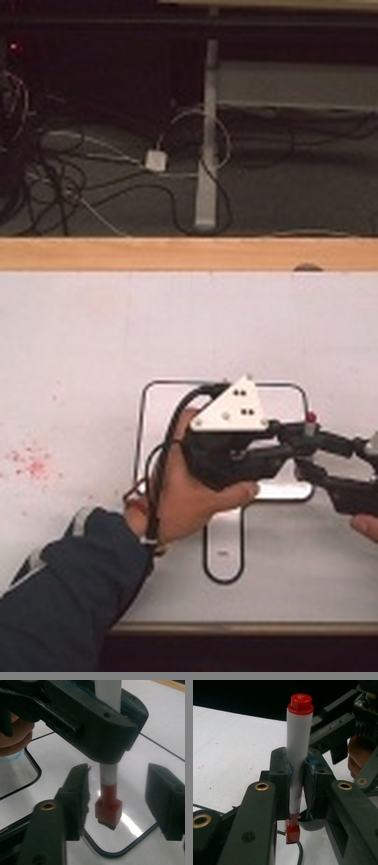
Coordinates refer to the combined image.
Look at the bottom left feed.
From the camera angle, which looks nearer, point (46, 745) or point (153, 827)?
point (153, 827)

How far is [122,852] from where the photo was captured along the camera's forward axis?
14.7 centimetres

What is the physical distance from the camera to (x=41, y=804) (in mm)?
72

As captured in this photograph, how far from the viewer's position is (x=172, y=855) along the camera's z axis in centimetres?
14.6

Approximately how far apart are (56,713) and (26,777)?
16.4cm

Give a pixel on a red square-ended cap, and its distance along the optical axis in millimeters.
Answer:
(109, 806), 111 millimeters

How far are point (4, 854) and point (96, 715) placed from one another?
5.9 centimetres

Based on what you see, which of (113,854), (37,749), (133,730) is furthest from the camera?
(37,749)

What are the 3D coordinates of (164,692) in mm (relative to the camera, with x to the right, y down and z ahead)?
(165, -184, 387)

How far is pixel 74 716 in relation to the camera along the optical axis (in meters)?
0.069

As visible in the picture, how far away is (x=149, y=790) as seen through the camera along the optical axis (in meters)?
0.095

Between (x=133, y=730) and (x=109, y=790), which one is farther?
(x=109, y=790)

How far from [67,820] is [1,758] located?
0.207 meters

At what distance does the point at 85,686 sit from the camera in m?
0.080

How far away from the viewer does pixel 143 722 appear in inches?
2.87

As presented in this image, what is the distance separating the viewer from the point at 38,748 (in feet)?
0.825

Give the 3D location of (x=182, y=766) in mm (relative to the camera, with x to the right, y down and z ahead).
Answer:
(116, -7, 216)

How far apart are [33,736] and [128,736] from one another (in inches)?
9.52
